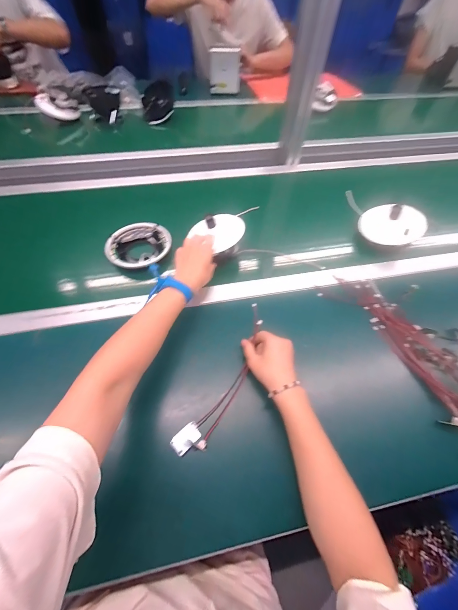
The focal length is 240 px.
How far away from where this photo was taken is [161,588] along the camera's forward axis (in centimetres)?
32.8

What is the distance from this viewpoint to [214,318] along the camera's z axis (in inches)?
17.76

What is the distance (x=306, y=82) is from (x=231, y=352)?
68.7cm

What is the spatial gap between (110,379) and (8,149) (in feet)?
5.489

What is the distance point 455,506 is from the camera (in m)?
0.761

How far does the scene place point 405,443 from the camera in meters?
0.394

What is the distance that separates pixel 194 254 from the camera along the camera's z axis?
0.440 metres

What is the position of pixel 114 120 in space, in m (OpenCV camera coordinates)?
(-0.415, -0.667, 0.864)

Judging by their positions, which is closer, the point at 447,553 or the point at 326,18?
the point at 326,18

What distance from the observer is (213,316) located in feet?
1.478

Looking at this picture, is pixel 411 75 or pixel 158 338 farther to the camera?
pixel 411 75

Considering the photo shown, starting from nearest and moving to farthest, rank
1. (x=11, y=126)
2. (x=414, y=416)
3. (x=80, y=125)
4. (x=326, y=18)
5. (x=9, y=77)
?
(x=414, y=416)
(x=326, y=18)
(x=80, y=125)
(x=9, y=77)
(x=11, y=126)

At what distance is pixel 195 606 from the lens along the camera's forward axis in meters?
0.316

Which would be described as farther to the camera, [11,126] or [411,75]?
[411,75]

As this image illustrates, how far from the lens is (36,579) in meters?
0.161

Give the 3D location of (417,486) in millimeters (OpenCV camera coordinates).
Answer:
(289, 279, 367)

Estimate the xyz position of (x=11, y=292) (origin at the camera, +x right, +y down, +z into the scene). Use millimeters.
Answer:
(-989, -55, 1089)

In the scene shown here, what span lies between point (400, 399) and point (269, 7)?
1697 mm

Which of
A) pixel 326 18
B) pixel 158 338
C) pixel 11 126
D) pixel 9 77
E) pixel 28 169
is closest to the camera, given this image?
pixel 158 338

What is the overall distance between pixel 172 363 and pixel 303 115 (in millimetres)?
728

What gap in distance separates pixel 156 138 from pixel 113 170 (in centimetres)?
48.9

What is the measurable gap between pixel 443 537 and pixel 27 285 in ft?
6.206

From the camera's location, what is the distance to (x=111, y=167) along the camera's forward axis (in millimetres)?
817
